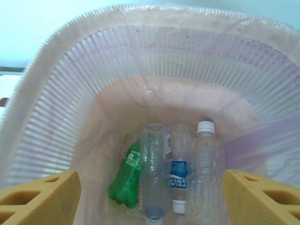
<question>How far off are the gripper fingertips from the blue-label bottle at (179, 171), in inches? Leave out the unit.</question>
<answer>10</answer>
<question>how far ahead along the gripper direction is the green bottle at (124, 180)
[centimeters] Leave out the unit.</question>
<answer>18</answer>
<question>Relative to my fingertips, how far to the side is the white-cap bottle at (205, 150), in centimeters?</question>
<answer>9 to the right</answer>
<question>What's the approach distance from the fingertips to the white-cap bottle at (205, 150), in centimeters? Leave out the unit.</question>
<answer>18</answer>
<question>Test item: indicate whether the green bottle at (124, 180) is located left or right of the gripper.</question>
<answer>left</answer>
